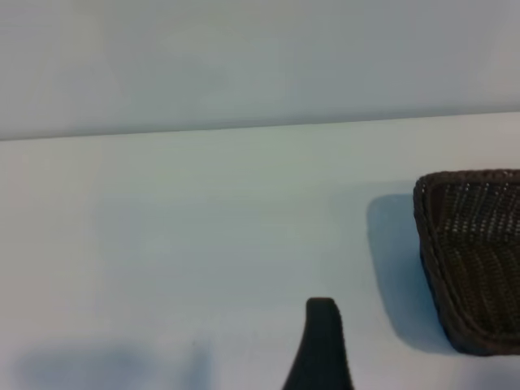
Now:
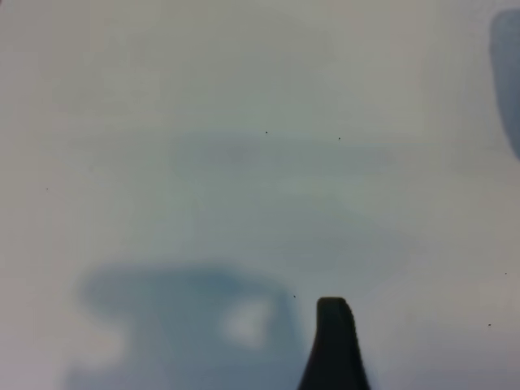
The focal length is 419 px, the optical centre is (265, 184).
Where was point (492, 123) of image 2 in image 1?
[374, 300]
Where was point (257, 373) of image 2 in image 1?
out of view
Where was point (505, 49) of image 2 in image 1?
[379, 232]
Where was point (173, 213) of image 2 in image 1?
out of view
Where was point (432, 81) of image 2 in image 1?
[329, 267]
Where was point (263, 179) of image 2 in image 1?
[206, 377]
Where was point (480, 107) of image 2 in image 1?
[365, 287]
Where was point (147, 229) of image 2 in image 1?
out of view
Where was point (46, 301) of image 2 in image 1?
out of view
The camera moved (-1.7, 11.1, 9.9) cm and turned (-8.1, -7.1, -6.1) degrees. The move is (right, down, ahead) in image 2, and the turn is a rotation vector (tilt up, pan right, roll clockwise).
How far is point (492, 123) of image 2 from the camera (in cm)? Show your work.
In image 1: (374, 300)
Lens distortion: small
With the camera's turn undone = (374, 300) rotated by (8.1, 7.1, 6.1) degrees = (417, 255)
Parallax in y = 255 - 123 = 132 px
Pixels from centre = 255 - 184 = 71 px
Depth = (focal length * move down - pixels from centre * move ahead) / parallax = (419 * 11.1 - 71 * 9.9) / 132 = (4650.9 - 702.9) / 132 = 3948 / 132 = 29.9 cm
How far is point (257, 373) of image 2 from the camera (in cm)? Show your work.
In image 1: out of view, so can't triangulate
Estimated depth: about 22.5 cm
